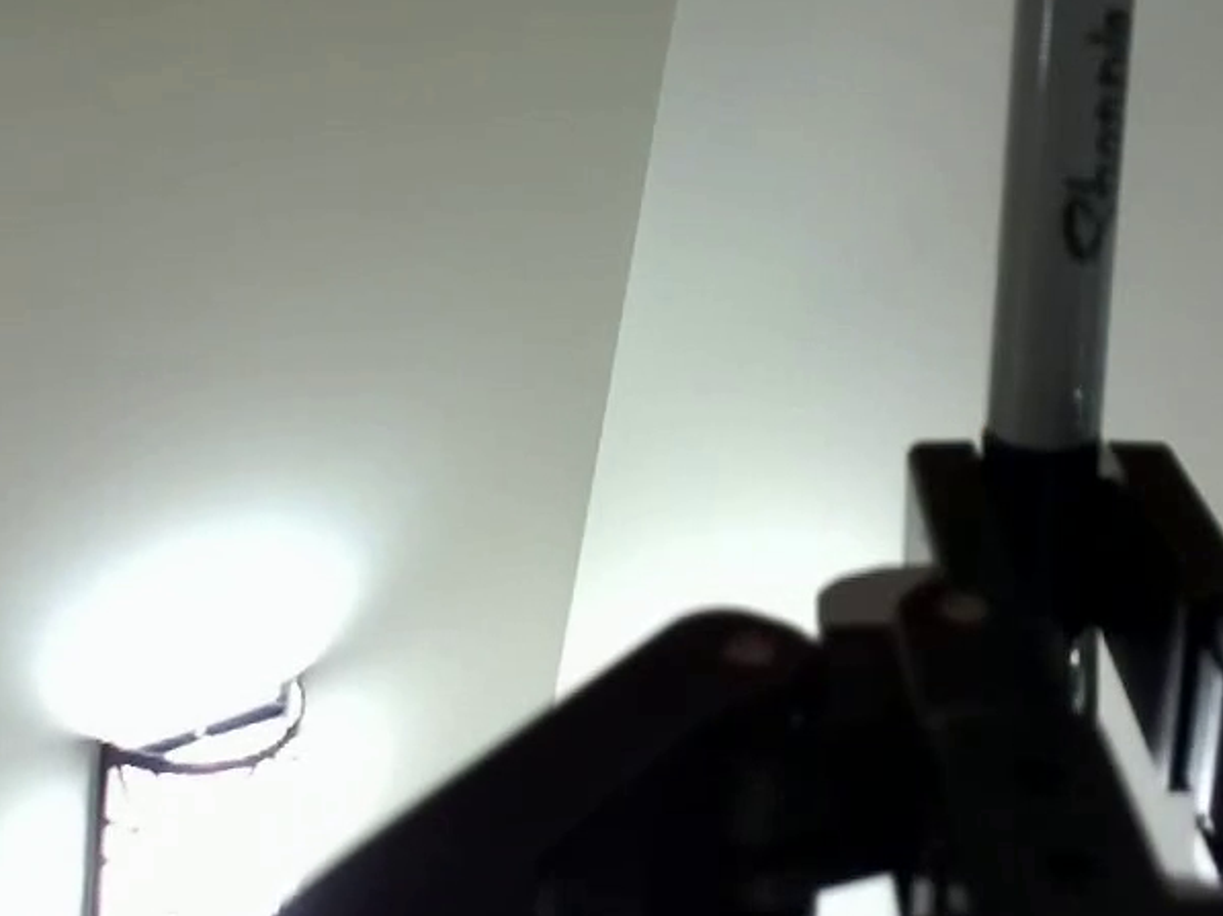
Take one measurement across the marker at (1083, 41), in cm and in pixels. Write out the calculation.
True span ≈ 1.1 cm
Endpoints: (1014, 36), (1129, 45)
Span in the image = √((1129 - 1014)² + (45 - 36)²) = 115 px
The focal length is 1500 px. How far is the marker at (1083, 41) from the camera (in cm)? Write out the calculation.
Depth = focal length × true span / span in the image = 1500 × 1.1 / 115 = 14.3 cm
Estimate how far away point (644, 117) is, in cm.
164.7
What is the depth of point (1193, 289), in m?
1.27
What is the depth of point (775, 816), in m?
0.12
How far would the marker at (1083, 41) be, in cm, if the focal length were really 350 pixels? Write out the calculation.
Depth = focal length × true span / span in the image = 350 × 1.1 / 115 = 3.3 cm
